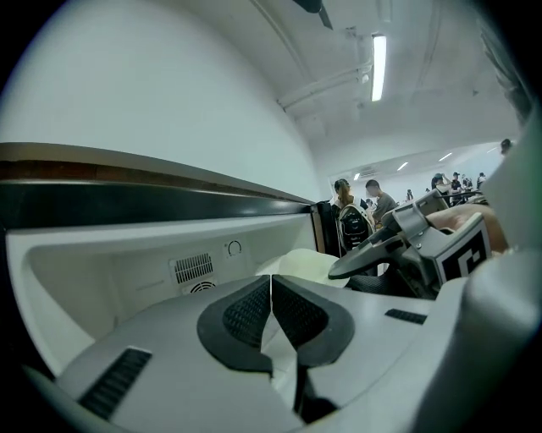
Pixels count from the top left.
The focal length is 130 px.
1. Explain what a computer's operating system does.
An operating system manages a computer's hardware and lets other programs run on it.
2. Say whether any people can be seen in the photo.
Yes, several people can be seen in the background on the right.
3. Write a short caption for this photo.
A wide-angle gripper view shows an open white compartment beside a pale wall, with people in the background of a bright room.
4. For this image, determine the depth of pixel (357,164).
about 2.47m
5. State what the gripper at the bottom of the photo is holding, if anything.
The gripper doesn't appear to be holding anything.
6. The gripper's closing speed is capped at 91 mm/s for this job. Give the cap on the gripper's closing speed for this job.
The gripper's closing speed is capped at 91 mm/s.
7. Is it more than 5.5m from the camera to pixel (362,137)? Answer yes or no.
no
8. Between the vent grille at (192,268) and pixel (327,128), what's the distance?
about 3.52m
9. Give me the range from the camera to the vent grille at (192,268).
about 0.24m
